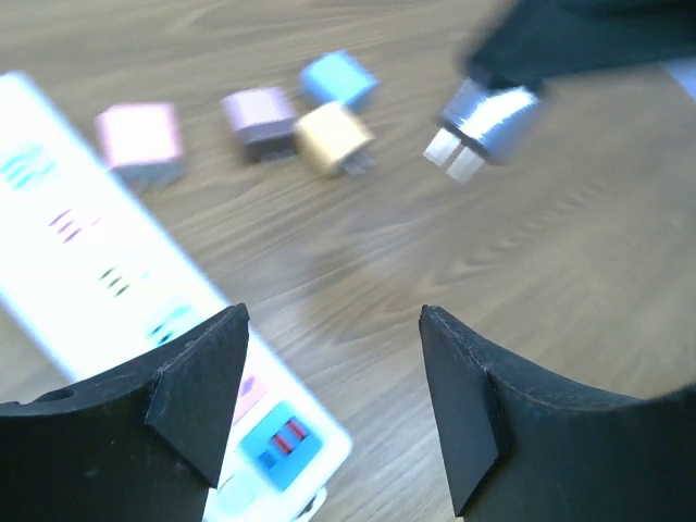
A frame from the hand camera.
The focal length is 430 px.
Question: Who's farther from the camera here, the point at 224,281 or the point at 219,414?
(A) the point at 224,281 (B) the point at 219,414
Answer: (A) the point at 224,281

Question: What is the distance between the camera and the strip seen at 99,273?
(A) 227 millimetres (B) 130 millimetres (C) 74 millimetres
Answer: (A) 227 millimetres

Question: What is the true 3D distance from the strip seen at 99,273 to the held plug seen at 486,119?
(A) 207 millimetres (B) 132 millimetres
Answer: (A) 207 millimetres

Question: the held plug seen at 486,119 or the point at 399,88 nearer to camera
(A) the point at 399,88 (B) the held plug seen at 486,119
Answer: (B) the held plug seen at 486,119

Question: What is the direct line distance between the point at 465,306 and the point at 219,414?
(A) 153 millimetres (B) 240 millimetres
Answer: (B) 240 millimetres

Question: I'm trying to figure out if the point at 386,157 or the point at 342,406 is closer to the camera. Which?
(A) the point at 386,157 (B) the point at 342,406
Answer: (B) the point at 342,406

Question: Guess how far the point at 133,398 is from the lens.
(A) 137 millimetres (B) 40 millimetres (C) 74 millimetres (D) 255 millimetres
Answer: (C) 74 millimetres

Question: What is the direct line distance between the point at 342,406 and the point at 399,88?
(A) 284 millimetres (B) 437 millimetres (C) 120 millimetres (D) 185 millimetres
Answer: (A) 284 millimetres

